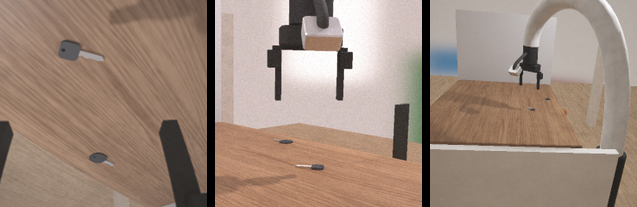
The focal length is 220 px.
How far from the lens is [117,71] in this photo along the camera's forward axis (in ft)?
0.736

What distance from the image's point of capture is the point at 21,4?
0.549 ft

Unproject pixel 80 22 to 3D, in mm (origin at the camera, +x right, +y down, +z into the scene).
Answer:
(-20, -72, 184)

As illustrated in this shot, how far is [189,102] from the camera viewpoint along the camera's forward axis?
26.0cm

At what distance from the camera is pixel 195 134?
1.010 feet

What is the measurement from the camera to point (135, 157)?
34.3 cm

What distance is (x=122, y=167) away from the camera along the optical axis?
0.364 m

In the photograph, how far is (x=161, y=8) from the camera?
6.95 inches

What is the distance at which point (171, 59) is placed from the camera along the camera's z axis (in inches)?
8.45

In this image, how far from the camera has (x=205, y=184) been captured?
17.89 inches

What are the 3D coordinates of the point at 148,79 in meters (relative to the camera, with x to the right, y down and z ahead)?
(0.049, -0.026, 0.233)
